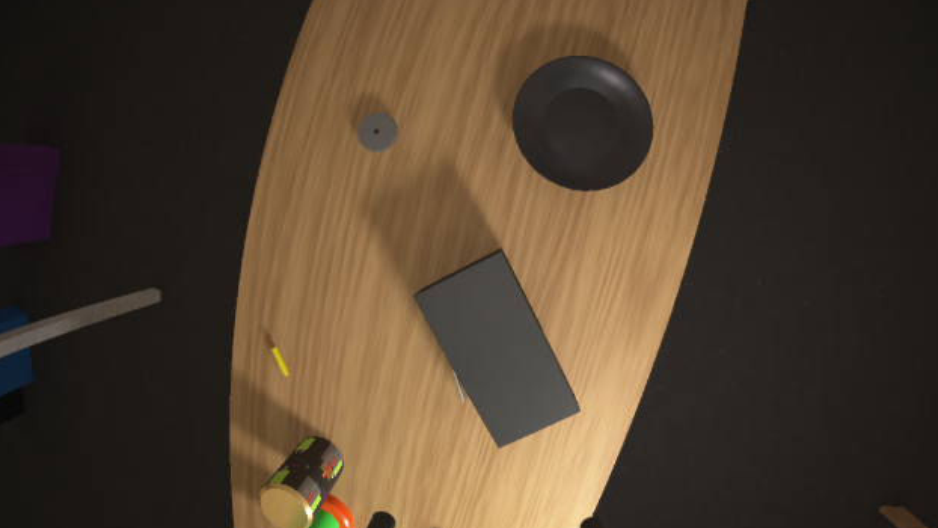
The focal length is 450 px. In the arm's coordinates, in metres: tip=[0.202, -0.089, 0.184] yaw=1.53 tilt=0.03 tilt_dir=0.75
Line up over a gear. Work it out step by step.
Gear: pixel (379, 138)
Spot straight below the gripper: (497, 339)
Error right in the picture ≈ -0.127 m
Error up in the picture ≈ 0.208 m
Picture right, in the arm's axes = (cos(yaw), sin(yaw)) = (cos(1.53), sin(1.53)) = (0.041, 0.999)
Picture up, in the arm's axes = (-sin(yaw), cos(yaw)) = (-0.999, 0.041)
Move = error right × picture right + error up × picture up = -0.127 × (0.041, 0.999) + 0.208 × (-0.999, 0.041) = (-0.213, -0.118) m
New position = tip + move = (0.202, -0.089) + (-0.213, -0.118) = (-0.011, -0.207) m
Length of the move = √((-0.213)² + (-0.118)²) = 0.244 m
Already lined up (within 0.02 m)? 0.244 ≥ 0.02, so no
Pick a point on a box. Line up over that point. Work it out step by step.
Box: pixel (498, 349)
Spot straight below the gripper: (497, 339)
Error right in the picture ≈ 0.001 m
Error up in the picture ≈ -0.009 m
Picture right, in the arm's axes = (cos(yaw), sin(yaw)) = (cos(1.53), sin(1.53)) = (0.041, 0.999)
Picture up, in the arm's axes = (-sin(yaw), cos(yaw)) = (-0.999, 0.041)
Move = error right × picture right + error up × picture up = 0.001 × (0.041, 0.999) + (-0.009) × (-0.999, 0.041) = (0.009, 0.001) m
New position = tip + move = (0.202, -0.089) + (0.009, 0.001) = (0.211, -0.088) m
Length of the move = √(0.009² + 0.001²) = 0.009 m
Already lined up (within 0.02 m)? 0.009 < 0.02, so yes
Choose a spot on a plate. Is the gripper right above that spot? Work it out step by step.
Plate: pixel (582, 122)
Spot straight below the gripper: (497, 339)
Error right in the picture ≈ 0.089 m
Error up in the picture ≈ 0.225 m
Picture right, in the arm's axes = (cos(yaw), sin(yaw)) = (cos(1.53), sin(1.53)) = (0.041, 0.999)
Picture up, in the arm's axes = (-sin(yaw), cos(yaw)) = (-0.999, 0.041)
Move = error right × picture right + error up × picture up = 0.089 × (0.041, 0.999) + 0.225 × (-0.999, 0.041) = (-0.221, 0.098) m
New position = tip + move = (0.202, -0.089) + (-0.221, 0.098) = (-0.019, 0.009) m
Length of the move = √((-0.221)² + 0.098²) = 0.242 m
Lined up (within 0.02 m)? 0.242 ≥ 0.02, so no
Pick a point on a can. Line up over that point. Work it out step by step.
Can: pixel (302, 485)
Spot straight below the gripper: (497, 339)
Error right in the picture ≈ -0.209 m
Error up in the picture ≈ -0.149 m
Picture right, in the arm's axes = (cos(yaw), sin(yaw)) = (cos(1.53), sin(1.53)) = (0.041, 0.999)
Picture up, in the arm's axes = (-sin(yaw), cos(yaw)) = (-0.999, 0.041)
Move = error right × picture right + error up × picture up = -0.209 × (0.041, 0.999) + (-0.149) × (-0.999, 0.041) = (0.140, -0.215) m
New position = tip + move = (0.202, -0.089) + (0.140, -0.215) = (0.342, -0.304) m
Length of the move = √(0.140² + (-0.215)²) = 0.257 m
Already lined up (within 0.02 m)? 0.257 ≥ 0.02, so no
